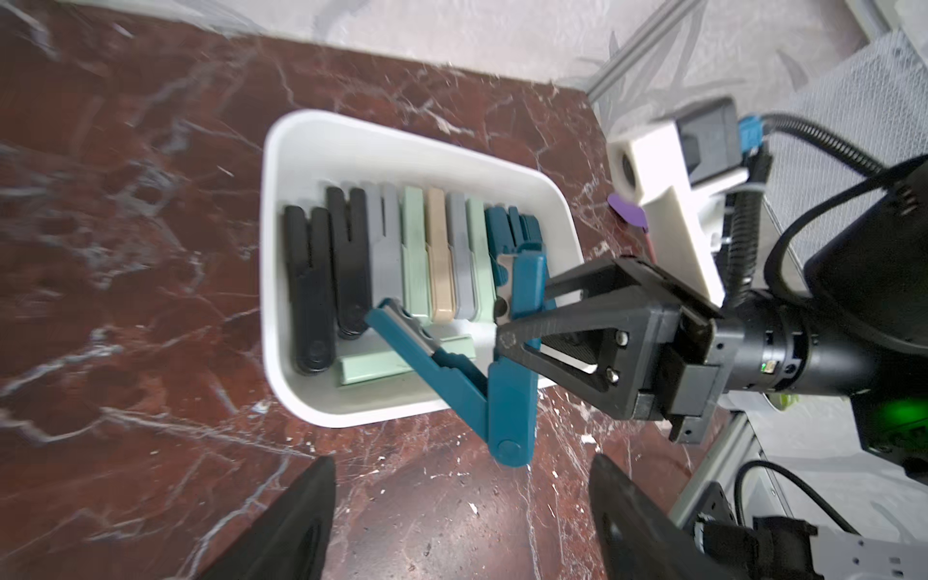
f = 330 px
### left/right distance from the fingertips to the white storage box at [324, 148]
left 0.133m

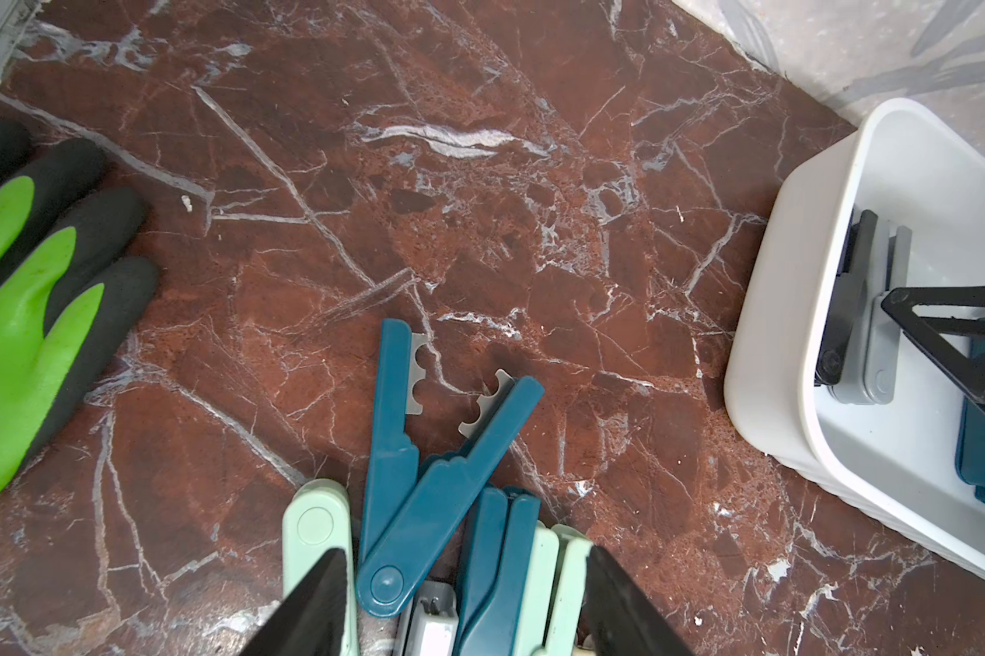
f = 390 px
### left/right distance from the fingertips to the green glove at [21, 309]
left 0.196m

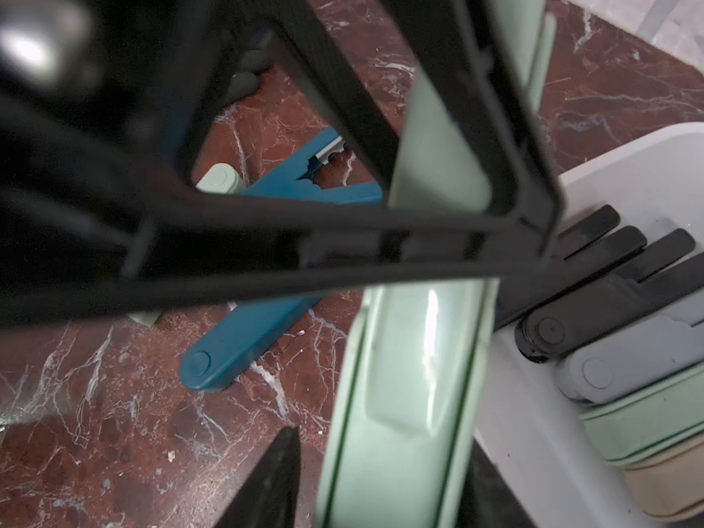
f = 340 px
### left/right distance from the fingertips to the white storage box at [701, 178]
right 0.228m

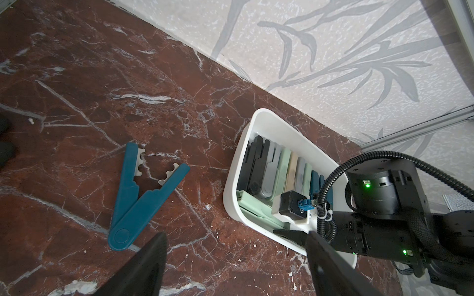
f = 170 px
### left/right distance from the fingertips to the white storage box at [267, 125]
right 0.078m

